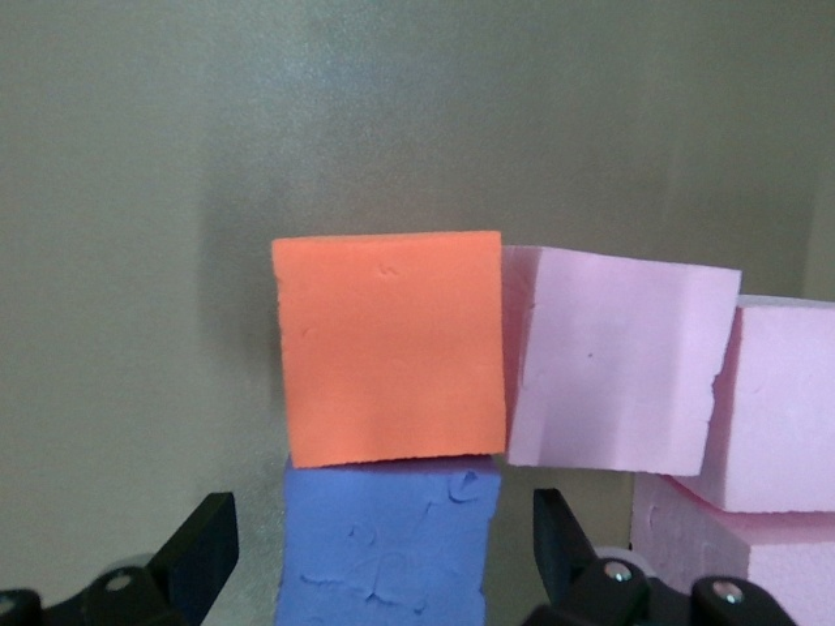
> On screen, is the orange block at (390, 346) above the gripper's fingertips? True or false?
True.
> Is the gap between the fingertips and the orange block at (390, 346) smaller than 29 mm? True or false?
False.
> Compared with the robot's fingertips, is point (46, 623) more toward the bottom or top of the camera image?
Bottom.
